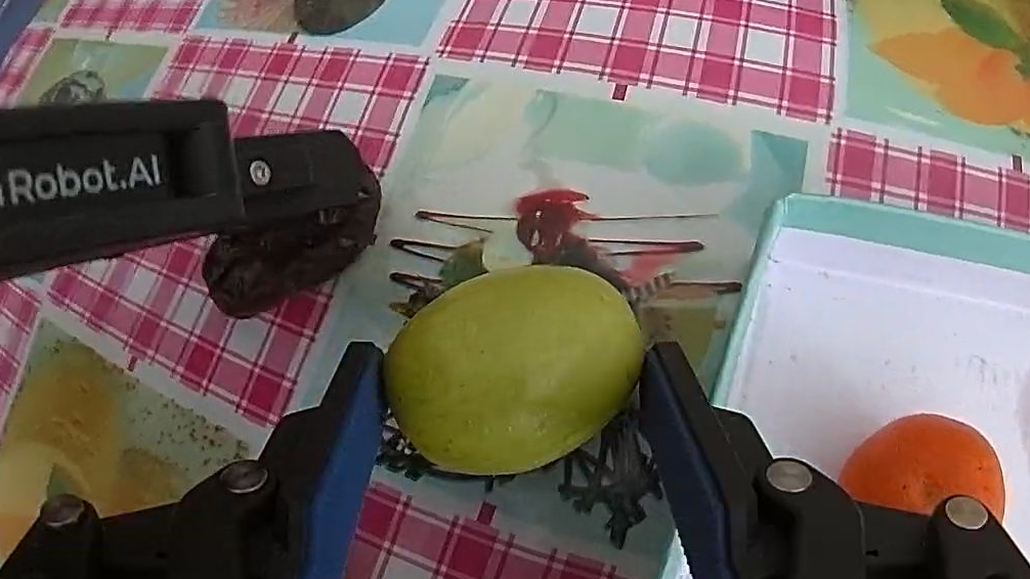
Operator: Scanning the image from right to left, is the larger green fruit at pixel column 513, row 368 passed before the dark wrinkled fruit at pixel column 252, row 271?
1: no 2: yes
Robot: 2
Operator: In the picture, is moving to the white tray at pixel column 855, row 336 from the centre a move towards or away from the left edge?
1: towards 2: away from
Robot: 2
Operator: Which direction should a lid resting on the larger green fruit at pixel column 513, row 368 be shifted in the image to cover the dark wrinkled fruit at pixel column 252, row 271 instead, left or right?
1: right 2: left
Robot: 2
